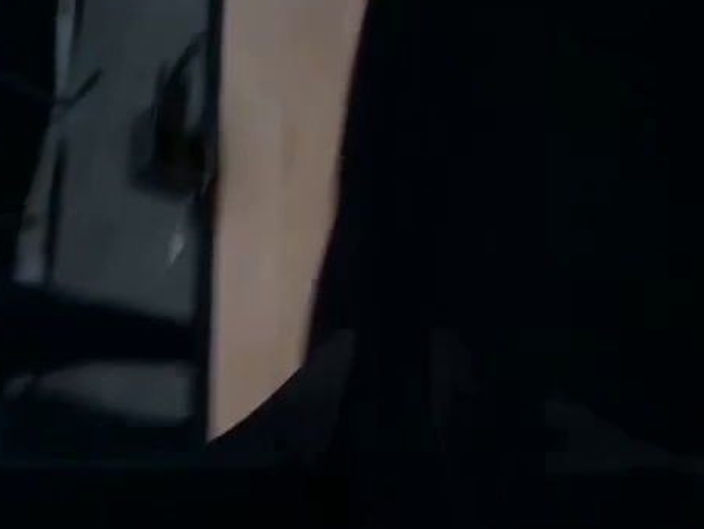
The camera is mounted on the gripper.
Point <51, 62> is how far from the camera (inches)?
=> 84.9 in.
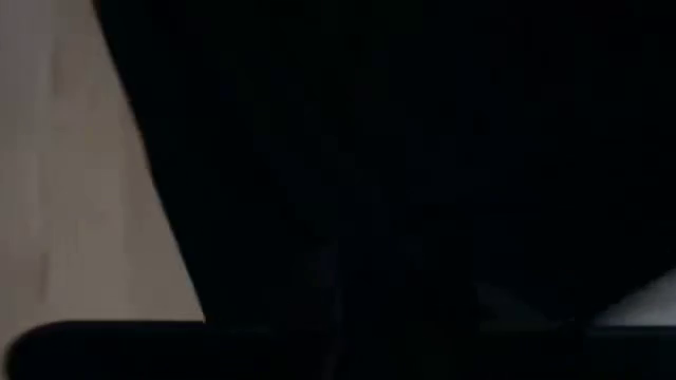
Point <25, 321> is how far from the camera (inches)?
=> 8.2 in.
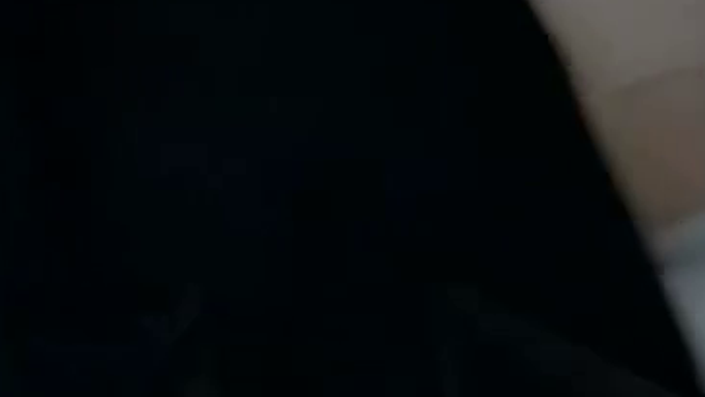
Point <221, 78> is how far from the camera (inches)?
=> 11.7 in.
